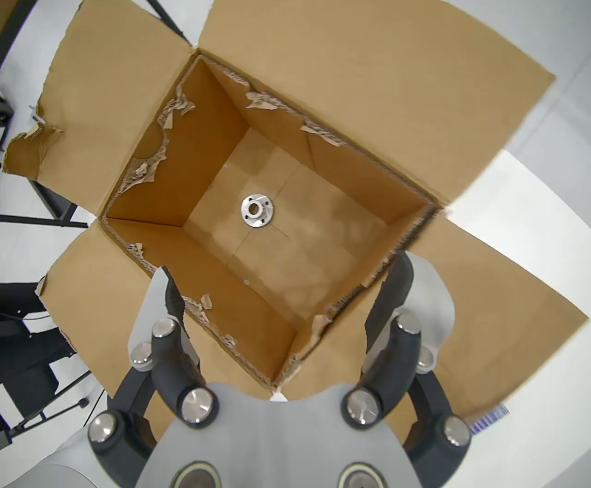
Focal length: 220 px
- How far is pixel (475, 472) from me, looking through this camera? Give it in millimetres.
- About 318 millimetres
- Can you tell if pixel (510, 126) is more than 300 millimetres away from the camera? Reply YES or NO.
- NO
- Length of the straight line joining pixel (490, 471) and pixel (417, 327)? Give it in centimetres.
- About 49 centimetres
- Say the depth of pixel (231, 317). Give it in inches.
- About 11 inches
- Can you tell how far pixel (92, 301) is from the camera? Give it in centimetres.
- About 25 centimetres
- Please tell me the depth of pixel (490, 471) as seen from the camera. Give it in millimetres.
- About 313 millimetres
